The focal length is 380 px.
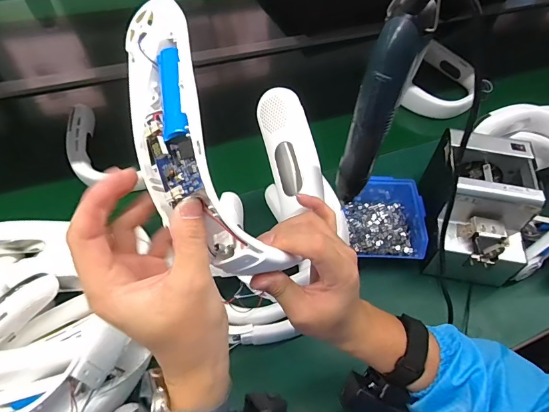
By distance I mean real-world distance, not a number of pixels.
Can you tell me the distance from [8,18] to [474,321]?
142.5cm

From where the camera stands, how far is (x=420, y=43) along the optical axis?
258 mm

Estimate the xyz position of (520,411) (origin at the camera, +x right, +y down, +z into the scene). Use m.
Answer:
(0.225, 0.188, 0.321)

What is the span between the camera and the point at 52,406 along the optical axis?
14.08 inches

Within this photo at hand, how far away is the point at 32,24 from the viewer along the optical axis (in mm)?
1198

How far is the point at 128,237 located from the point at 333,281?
0.15m

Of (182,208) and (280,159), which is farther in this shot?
(280,159)

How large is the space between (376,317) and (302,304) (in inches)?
3.75

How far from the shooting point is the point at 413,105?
0.81 metres

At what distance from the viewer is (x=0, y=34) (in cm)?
119.4

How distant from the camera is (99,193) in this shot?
23.4 centimetres

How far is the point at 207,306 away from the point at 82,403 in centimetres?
21.6

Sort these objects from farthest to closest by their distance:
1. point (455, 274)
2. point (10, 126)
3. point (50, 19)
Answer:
point (10, 126)
point (50, 19)
point (455, 274)

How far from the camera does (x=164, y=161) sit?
0.844ft

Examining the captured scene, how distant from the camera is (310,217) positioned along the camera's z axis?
31.9cm

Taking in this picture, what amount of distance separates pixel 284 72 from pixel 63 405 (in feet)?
3.11

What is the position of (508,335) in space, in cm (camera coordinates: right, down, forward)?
(34.5, 19.1, 52.1)

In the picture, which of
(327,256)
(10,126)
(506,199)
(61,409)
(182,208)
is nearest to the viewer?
(182,208)

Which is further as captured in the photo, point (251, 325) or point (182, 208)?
point (251, 325)

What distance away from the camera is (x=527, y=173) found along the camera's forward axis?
1.708 ft

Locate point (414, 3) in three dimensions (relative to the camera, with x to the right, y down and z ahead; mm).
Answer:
(95, -137, 246)

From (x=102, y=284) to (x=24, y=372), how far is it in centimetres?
27.8

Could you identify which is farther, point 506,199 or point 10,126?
point 10,126
